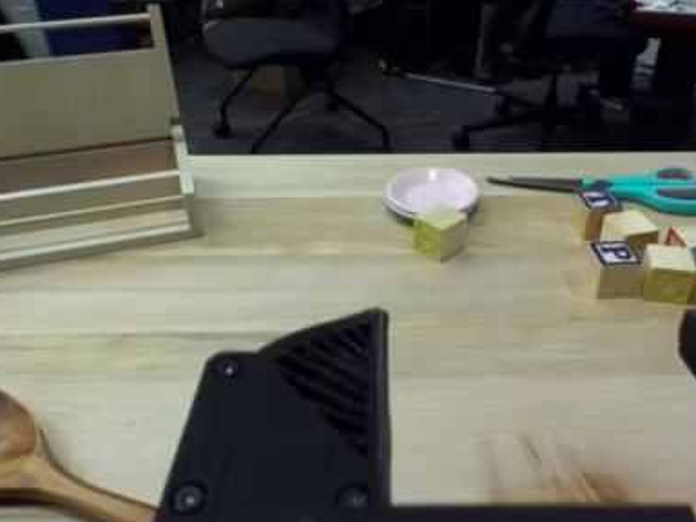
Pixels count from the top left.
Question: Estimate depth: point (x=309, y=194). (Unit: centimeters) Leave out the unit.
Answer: 60.5

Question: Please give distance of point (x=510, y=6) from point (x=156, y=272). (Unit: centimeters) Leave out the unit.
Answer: 199.1

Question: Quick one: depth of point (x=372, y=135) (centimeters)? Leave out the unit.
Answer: 282.3

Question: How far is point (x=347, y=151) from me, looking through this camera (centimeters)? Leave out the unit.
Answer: 269.4

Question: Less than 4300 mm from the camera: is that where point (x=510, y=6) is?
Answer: yep

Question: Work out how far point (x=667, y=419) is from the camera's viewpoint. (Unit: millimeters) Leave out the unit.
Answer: 369

